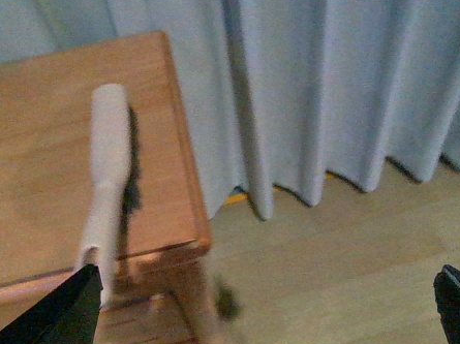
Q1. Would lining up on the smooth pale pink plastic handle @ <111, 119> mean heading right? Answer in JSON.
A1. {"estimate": false}

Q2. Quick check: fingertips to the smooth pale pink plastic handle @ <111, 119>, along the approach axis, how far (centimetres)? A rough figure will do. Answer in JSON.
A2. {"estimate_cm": 32}

